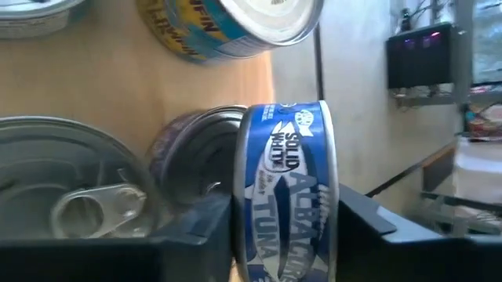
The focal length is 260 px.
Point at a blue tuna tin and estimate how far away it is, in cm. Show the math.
Position in the image: (285, 195)
Endpoints: (234, 191), (339, 191)
Apparent size = 339 - 234 = 105 px
True size ≈ 3.3 cm
Distance from the camera = focal length * true size / apparent size = 260 * 3.3 / 105 = 8.2 cm
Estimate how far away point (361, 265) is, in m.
0.067
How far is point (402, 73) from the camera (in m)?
2.336
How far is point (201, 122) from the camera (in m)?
0.130
